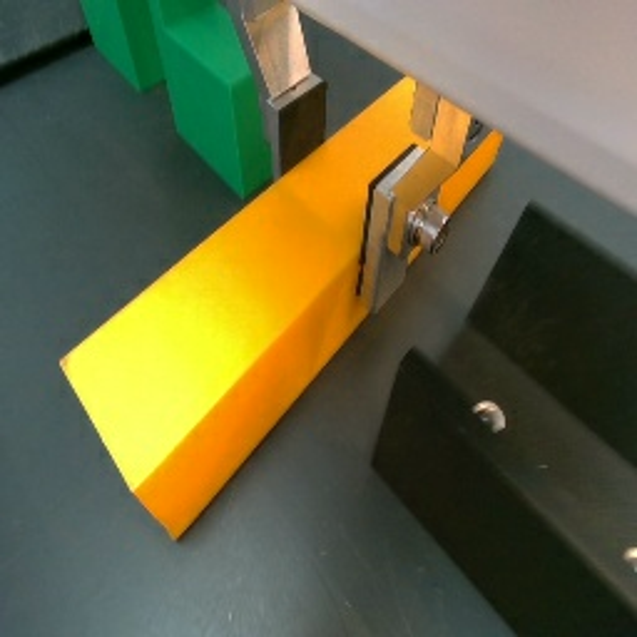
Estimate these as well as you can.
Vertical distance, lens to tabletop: 128 mm
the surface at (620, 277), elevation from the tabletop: 36 mm
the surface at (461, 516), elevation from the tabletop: 24 mm
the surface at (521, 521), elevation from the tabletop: 42 mm
